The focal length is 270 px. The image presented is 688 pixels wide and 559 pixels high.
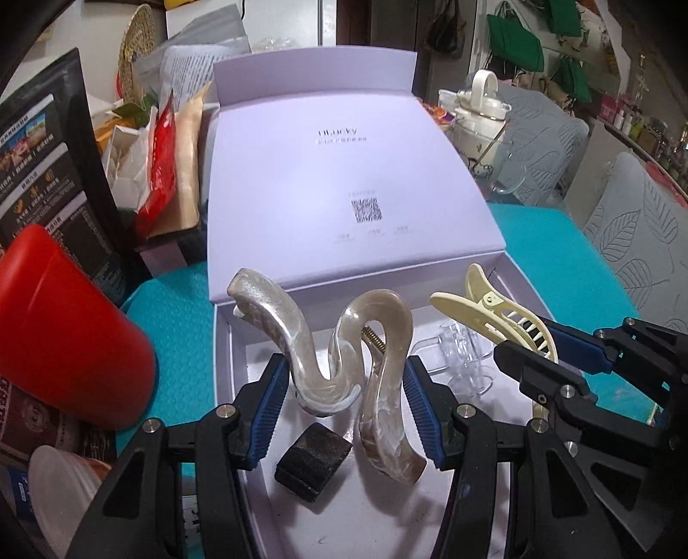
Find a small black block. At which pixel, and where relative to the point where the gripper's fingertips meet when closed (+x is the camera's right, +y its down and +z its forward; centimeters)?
(312, 460), offset (-1.5, 5.0, -1.9)

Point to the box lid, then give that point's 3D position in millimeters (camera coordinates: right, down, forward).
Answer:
(344, 172), at (1, -90, 186)

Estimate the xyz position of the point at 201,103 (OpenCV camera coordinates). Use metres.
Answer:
(-0.140, -0.187, 0.185)

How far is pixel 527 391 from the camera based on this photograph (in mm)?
89

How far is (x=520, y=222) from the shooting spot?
0.287 metres

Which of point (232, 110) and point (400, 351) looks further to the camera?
point (232, 110)

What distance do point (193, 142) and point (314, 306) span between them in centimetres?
18.7

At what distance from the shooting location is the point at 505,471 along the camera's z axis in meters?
0.129

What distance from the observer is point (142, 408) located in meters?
0.146

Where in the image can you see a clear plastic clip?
(465, 357)

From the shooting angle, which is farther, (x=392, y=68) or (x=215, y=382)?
(x=392, y=68)

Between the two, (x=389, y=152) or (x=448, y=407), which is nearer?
(x=448, y=407)

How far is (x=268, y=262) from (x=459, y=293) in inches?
6.21

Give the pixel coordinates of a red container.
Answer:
[65, 336]

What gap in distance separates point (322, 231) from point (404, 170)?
0.294 ft

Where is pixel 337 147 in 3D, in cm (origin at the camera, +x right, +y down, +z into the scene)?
(-0.4, -11.8, 19.5)

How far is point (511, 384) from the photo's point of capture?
6.72 inches

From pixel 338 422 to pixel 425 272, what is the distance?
0.118 metres

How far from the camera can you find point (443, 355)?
18.9cm

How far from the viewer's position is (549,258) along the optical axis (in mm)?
255

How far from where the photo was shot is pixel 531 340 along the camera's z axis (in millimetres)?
106
